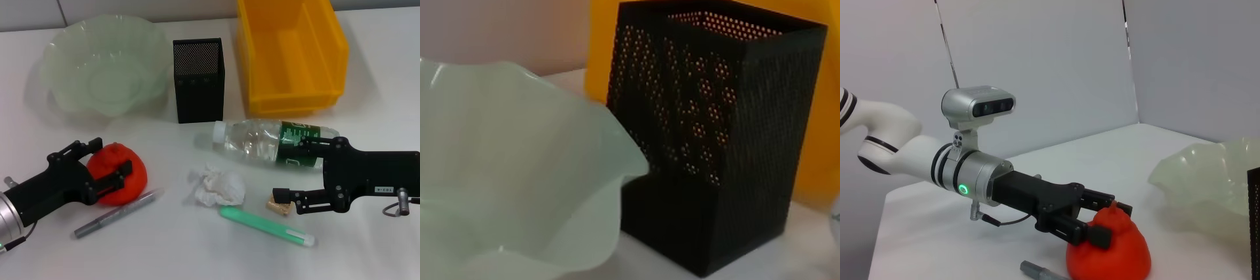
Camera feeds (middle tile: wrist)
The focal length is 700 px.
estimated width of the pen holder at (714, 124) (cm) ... 9.0
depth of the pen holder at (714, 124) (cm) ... 29.2
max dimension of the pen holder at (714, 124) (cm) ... 13.4
